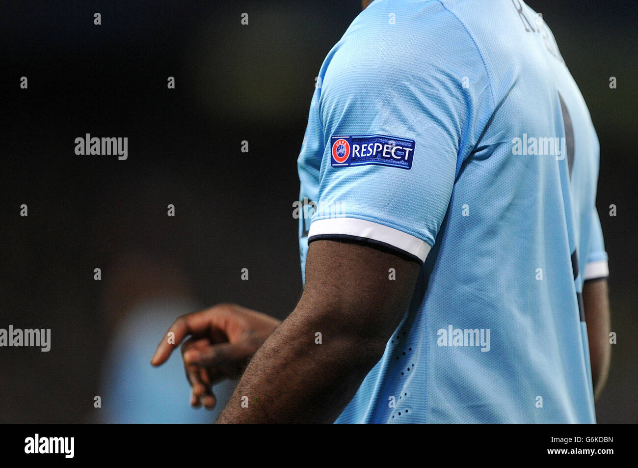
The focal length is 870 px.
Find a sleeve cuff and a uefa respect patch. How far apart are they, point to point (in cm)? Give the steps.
Sleeve cuff: pixel (369, 235), depth ≈ 87.4 cm
Uefa respect patch: pixel (371, 151), depth ≈ 89.2 cm
Difference in the image plane ≈ 8.7 cm
Depth difference = 89.2 - 87.4 = 1.8 cm
Straight-line distance = sqrt(difference in the image plane^2 + depth difference^2) = sqrt(8.7^2 + 1.8^2) = 8.9 cm
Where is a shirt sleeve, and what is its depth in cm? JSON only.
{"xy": [398, 128], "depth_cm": 89.2}
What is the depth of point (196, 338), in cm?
131.0
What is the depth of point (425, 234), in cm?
88.8
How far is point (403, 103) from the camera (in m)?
0.896
